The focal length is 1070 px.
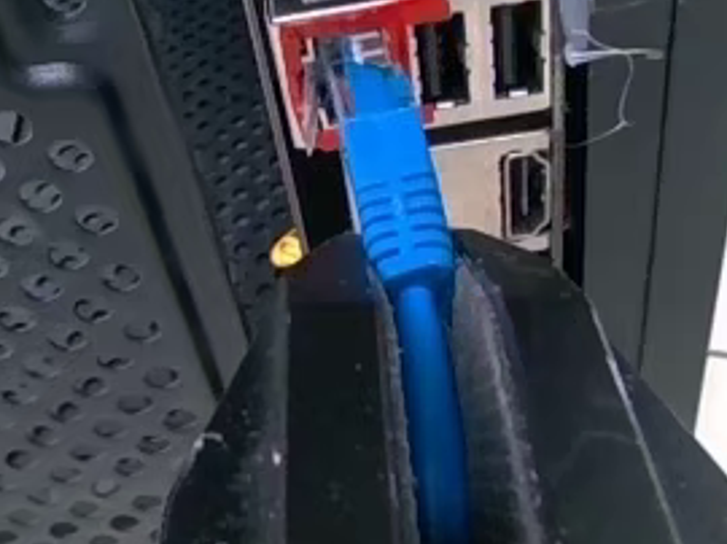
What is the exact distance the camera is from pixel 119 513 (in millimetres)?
181

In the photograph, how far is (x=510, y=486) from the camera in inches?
2.68

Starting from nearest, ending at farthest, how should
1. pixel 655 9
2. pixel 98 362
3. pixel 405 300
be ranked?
pixel 405 300
pixel 655 9
pixel 98 362

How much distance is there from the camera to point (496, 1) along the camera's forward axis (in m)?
0.120

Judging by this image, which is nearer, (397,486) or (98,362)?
(397,486)

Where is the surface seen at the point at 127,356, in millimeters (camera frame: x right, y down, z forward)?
(-34, 12, 153)

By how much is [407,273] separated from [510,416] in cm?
2.0

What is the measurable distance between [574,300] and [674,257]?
7.9 centimetres

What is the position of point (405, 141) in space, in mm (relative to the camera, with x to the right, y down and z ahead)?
(4, -12, 101)

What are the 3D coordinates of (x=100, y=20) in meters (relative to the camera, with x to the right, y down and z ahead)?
(-0.029, -0.028, 0.114)

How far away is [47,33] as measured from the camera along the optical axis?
114 mm

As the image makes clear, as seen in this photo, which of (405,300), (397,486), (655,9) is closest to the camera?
(397,486)

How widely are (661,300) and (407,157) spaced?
0.074m

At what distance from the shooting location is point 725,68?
5.06 inches

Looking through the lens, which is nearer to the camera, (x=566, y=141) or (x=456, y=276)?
(x=456, y=276)

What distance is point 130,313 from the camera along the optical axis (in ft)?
0.483

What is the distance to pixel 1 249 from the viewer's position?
0.135 meters

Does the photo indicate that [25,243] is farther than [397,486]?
Yes

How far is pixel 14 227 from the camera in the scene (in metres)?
0.133

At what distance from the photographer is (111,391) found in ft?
0.517

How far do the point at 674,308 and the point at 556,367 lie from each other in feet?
0.311

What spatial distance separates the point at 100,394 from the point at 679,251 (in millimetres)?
86

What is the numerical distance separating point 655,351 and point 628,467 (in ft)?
0.343
